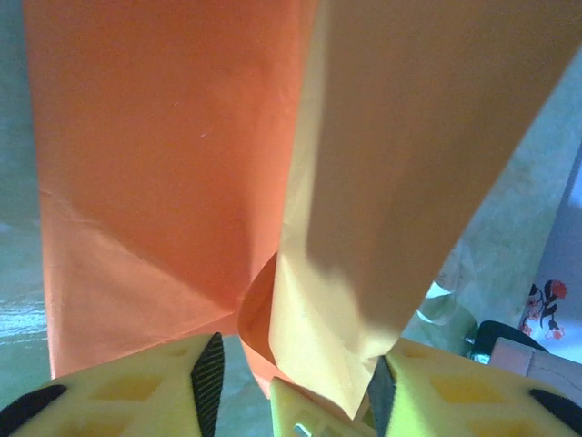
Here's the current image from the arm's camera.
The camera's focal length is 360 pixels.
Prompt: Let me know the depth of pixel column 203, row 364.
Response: 0.082 metres

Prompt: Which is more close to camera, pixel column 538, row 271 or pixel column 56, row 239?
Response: pixel column 56, row 239

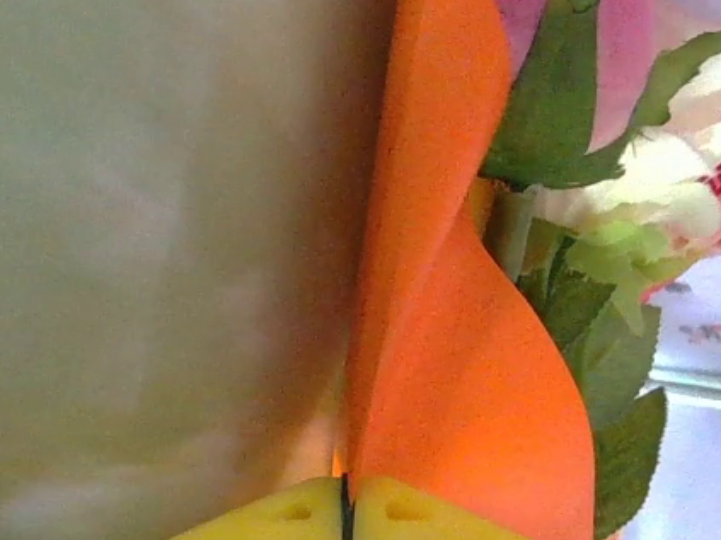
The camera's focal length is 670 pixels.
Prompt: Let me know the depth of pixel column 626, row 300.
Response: 0.160 metres

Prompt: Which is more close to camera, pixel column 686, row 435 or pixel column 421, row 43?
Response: pixel column 421, row 43

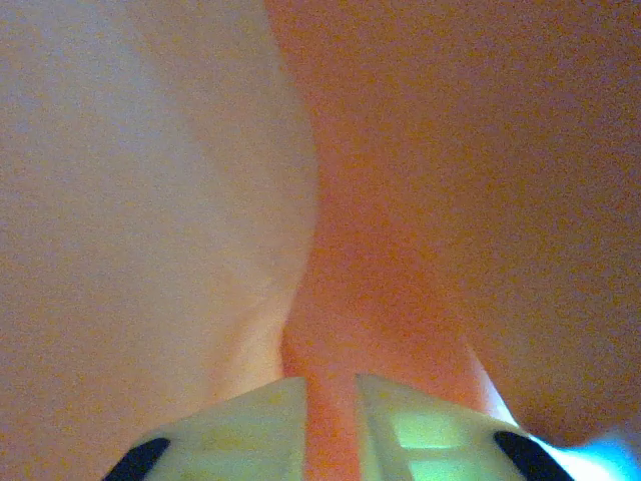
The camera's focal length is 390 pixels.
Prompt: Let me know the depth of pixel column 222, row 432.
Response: 0.071 metres

